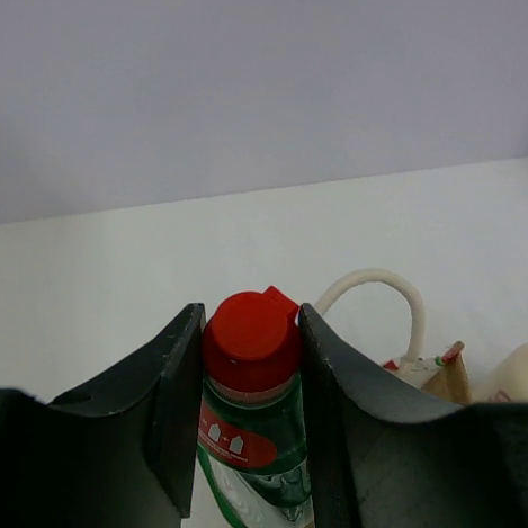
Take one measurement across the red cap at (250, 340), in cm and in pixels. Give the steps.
Physical size: about 2.9 cm
Edges: (246, 292), (255, 390)
Size in pixels = sqrt((255 - 246)^2 + (390 - 292)^2) = 98 px
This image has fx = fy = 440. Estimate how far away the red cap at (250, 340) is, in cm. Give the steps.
Distance = focal length * physical size / size in pixels = 440 * 2.9 / 98 = 13.0 cm
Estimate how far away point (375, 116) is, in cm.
66.4
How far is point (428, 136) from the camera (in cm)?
71.8
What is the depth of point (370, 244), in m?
0.661
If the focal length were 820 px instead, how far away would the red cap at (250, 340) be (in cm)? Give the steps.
Distance = focal length * physical size / size in pixels = 820 * 2.9 / 98 = 24.3 cm
